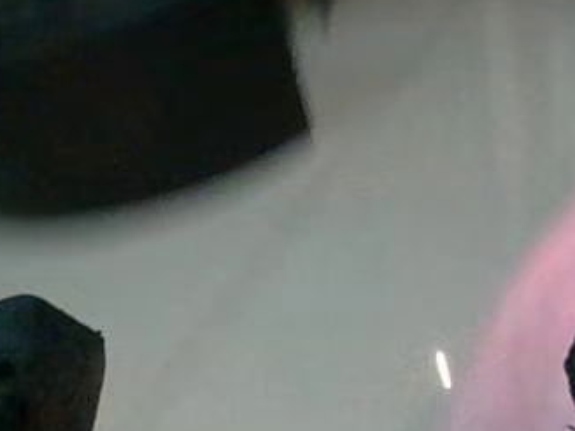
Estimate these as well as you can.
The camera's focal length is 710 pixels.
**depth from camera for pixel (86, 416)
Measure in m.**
about 0.104 metres

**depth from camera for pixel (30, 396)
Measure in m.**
about 0.074 metres

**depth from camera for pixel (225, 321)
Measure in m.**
about 0.853 metres

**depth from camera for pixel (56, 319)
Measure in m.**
about 0.096 metres

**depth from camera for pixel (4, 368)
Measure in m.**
about 0.073 metres

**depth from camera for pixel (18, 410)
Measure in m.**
about 0.070 metres

